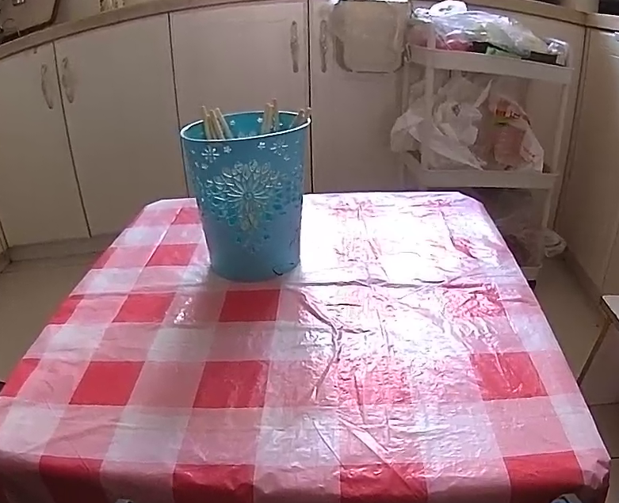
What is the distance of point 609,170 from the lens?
1.064 metres

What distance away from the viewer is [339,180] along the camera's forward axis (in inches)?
55.71

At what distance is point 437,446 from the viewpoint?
304 mm

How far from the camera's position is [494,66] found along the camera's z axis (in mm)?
981

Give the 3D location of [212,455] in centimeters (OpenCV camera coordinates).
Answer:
(-6.8, 13.6, 30.6)

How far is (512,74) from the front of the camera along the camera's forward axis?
0.988 m

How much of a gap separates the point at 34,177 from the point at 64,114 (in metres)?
0.252

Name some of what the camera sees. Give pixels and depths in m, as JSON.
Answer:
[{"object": "chopsticks", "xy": [217, 122], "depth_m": 0.528}, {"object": "white trolley", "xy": [483, 108], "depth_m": 1.116}]

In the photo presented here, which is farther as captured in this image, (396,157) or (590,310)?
(396,157)

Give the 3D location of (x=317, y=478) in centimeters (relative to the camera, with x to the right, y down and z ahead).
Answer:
(0.4, 14.3, 28.6)

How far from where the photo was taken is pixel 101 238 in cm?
154.5

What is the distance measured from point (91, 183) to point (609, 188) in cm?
148.4

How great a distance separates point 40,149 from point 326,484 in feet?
4.942

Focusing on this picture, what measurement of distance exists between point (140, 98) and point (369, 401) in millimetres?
1255

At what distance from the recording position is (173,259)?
1.888 ft

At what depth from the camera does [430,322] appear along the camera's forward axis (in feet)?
1.432

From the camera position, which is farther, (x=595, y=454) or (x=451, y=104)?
(x=451, y=104)

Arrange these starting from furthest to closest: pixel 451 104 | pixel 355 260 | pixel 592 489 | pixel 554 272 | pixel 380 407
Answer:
pixel 554 272, pixel 451 104, pixel 355 260, pixel 380 407, pixel 592 489
